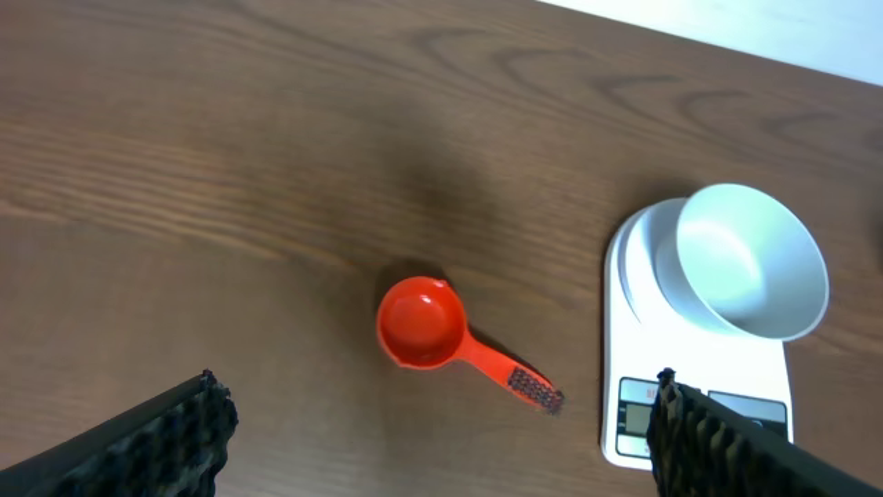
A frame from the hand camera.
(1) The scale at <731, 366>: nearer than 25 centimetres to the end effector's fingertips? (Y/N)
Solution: N.
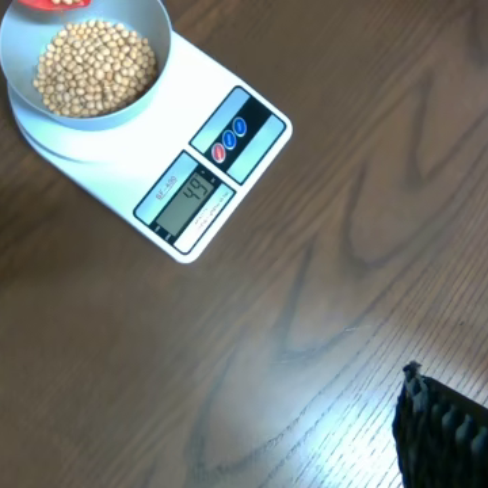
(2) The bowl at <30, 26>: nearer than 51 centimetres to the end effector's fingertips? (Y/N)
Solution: Y.
